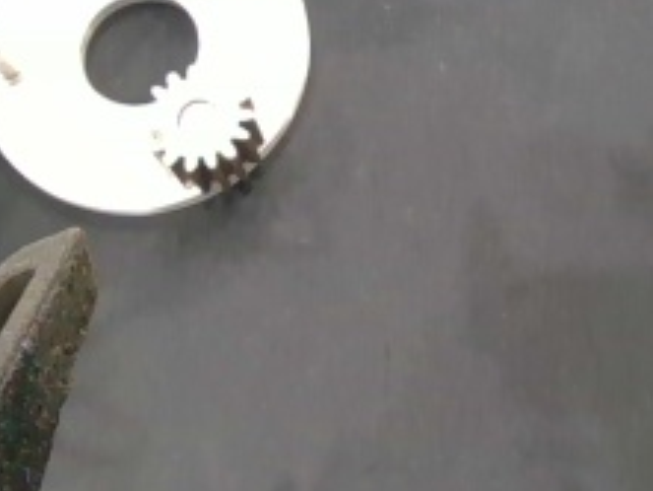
i need the depth for the spot at (559, 167)
Use cm. Roughly 37.1 centimetres.
How far are the spot at (347, 143) and the spot at (456, 238) from each other? Use cm. Around 5.8 centimetres, point to point.
Give the depth of the spot at (10, 48) relative to the camera. Use cm. Estimated at 39.6 centimetres.
Let me know the depth of the spot at (10, 75). Use cm. Its depth is about 39.9 centimetres.
What's the depth to the spot at (347, 143)? Use cm. Roughly 38.4 centimetres.
